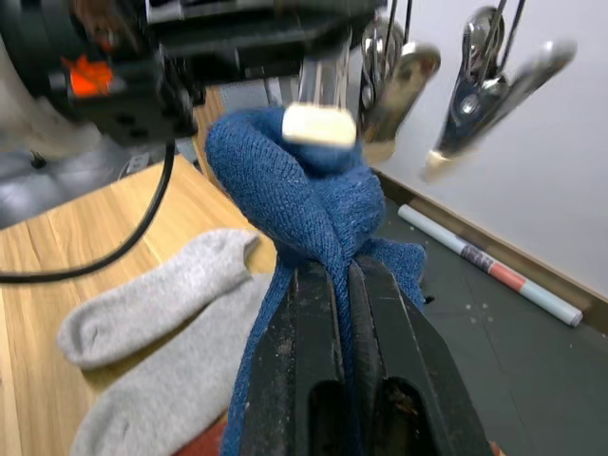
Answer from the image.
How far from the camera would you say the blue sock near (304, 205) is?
approximately 97 mm
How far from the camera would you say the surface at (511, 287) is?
approximately 1071 mm
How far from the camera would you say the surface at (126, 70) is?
approximately 110 mm
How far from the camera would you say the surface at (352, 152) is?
approximately 121 mm
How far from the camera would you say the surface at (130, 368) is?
approximately 276 mm
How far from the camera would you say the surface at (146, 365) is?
approximately 266 mm
